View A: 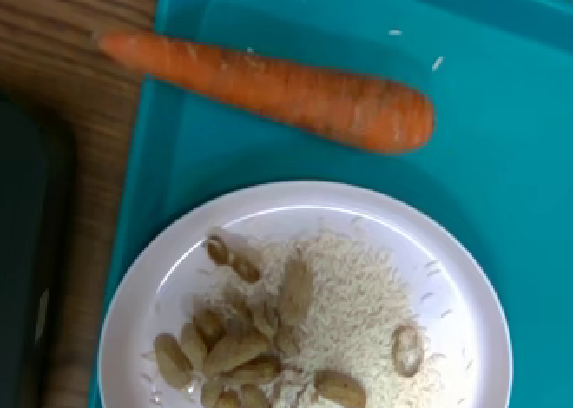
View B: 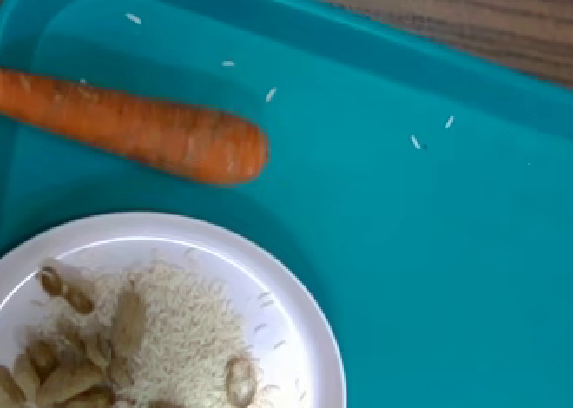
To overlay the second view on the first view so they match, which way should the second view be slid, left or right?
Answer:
right
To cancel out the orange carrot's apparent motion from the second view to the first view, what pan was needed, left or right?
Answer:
right
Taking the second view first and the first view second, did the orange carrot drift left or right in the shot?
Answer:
right
